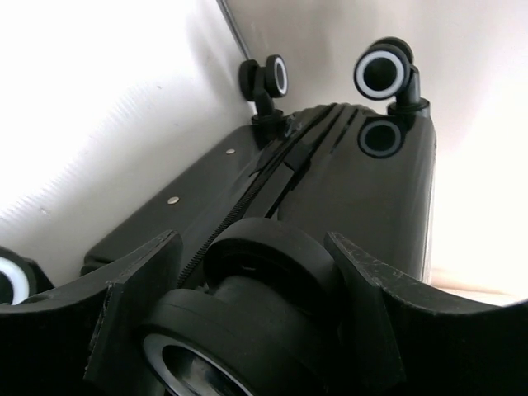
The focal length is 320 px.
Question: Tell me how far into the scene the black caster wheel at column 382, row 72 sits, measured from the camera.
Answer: 0.309 metres

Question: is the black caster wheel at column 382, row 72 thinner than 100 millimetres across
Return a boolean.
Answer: true

